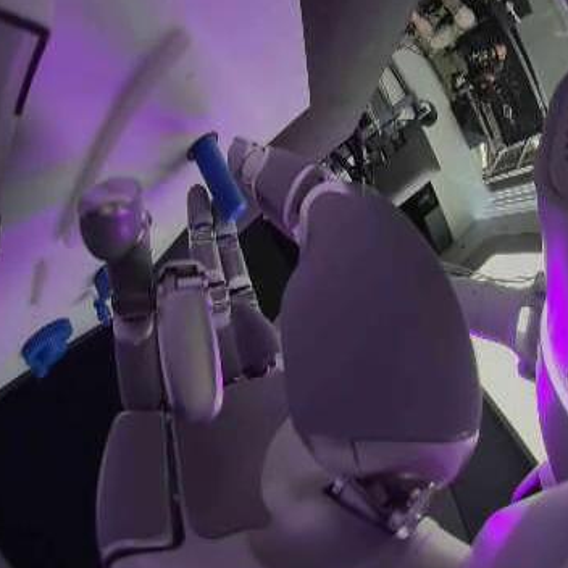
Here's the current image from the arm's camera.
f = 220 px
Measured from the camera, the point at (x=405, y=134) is forty-six inches away.
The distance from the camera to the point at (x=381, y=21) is five inches.
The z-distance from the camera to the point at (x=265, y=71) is four inches.
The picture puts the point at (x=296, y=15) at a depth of three inches.
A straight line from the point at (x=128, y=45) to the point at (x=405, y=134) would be sixty-three inches long.
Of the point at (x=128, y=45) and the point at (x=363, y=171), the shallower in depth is the point at (x=128, y=45).
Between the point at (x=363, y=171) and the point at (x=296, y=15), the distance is twenty-nine inches.
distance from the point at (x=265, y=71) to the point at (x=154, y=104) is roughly three inches
